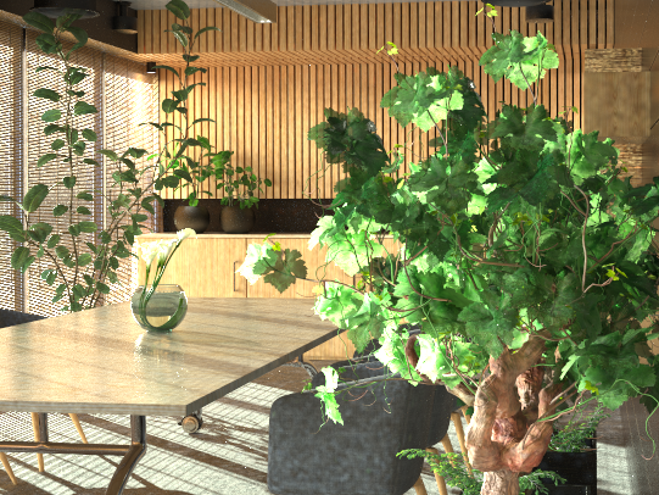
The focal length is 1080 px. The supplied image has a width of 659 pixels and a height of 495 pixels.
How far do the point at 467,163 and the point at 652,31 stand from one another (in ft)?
7.46

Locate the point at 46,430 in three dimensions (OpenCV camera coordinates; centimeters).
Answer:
(-117, 76, 468)

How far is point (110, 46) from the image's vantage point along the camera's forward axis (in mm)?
10373

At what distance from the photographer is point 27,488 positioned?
6.35 m

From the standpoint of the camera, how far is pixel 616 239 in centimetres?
221

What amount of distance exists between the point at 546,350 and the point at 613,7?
8452mm

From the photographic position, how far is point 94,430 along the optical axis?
786cm

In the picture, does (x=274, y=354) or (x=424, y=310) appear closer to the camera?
(x=424, y=310)

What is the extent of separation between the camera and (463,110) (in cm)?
203

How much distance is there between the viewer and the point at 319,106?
11566mm

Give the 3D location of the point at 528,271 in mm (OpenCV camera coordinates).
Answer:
(343, 41, 1845)

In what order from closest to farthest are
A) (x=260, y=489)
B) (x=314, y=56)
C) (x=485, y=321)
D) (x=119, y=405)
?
1. (x=485, y=321)
2. (x=119, y=405)
3. (x=260, y=489)
4. (x=314, y=56)

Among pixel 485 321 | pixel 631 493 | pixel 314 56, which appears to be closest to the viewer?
pixel 485 321

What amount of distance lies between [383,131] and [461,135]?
9.64 m

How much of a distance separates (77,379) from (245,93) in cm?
775

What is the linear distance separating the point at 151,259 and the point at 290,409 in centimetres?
169

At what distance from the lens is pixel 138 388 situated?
13.5 ft

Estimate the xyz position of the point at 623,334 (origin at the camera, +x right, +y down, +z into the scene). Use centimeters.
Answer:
(48, 14, 172)

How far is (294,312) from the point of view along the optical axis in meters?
6.73

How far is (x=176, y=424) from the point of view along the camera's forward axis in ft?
26.3

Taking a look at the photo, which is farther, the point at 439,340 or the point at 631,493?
the point at 631,493

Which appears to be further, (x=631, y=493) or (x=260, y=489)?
(x=260, y=489)

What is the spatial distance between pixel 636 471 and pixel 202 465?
2.80 meters
